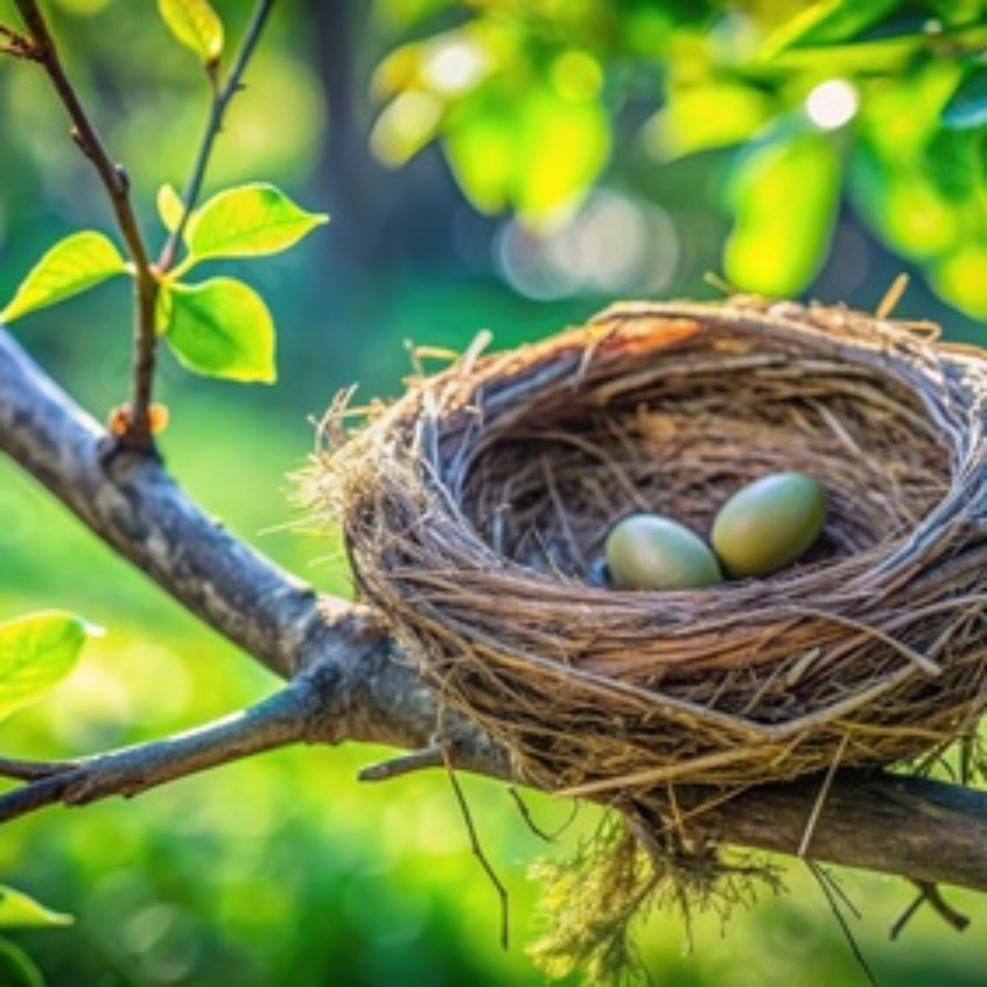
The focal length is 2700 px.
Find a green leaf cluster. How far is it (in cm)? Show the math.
Position in the image: (187, 306)
Edges: (19, 288), (323, 222)
Apparent size = √((323 − 19)² + (288 − 222)²) = 311 px
Physical size ≈ 5.2 cm
Distance from the camera = focal length × physical size / apparent size = 2700 × 5.2 / 311 = 45.1 cm
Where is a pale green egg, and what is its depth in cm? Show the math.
Position in the image: (768, 523)
Edges: (719, 558), (824, 488)
Apparent size = √((824 − 719)² + (558 − 488)²) = 126 px
Physical size ≈ 2.5 cm
Distance from the camera = focal length × physical size / apparent size = 2700 × 2.5 / 126 = 53.6 cm
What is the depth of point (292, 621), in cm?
47.0
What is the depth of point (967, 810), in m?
0.406
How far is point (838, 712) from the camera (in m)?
0.407
